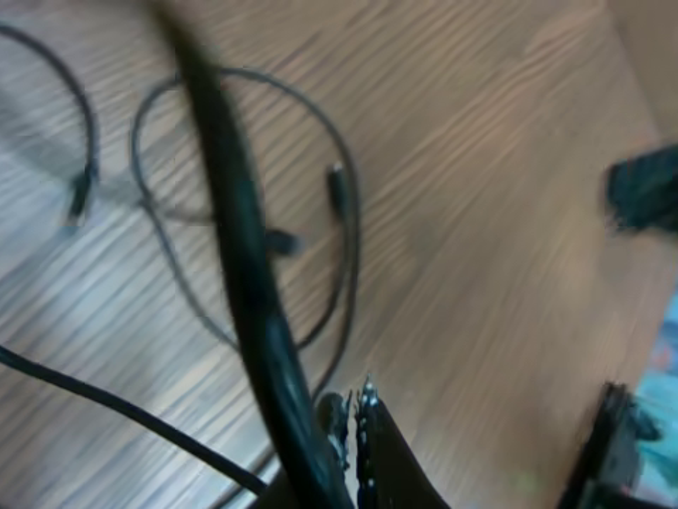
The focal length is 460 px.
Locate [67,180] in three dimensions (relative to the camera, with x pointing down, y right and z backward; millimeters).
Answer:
(-40, -145, -249)

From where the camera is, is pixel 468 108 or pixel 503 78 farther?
pixel 503 78

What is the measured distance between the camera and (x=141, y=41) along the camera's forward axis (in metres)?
0.278

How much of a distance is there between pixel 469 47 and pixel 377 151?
174 millimetres

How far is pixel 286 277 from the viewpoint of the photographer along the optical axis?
1.021ft

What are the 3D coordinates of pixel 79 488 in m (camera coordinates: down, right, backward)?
(0.119, -0.131, -0.236)

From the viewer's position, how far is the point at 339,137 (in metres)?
0.349

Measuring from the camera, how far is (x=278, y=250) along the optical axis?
0.311 metres

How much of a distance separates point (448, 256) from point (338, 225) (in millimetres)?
115

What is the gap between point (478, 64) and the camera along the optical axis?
0.449 meters

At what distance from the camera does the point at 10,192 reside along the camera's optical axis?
23.5cm

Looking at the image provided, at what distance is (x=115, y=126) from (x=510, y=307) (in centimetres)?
36.1

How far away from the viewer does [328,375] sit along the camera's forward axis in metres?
0.321

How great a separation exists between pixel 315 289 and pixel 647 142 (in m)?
0.599

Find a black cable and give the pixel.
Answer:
(236, 255)

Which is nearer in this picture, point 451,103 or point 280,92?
point 280,92

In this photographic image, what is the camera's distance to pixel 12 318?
9.03 inches

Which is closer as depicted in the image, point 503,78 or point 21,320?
point 21,320
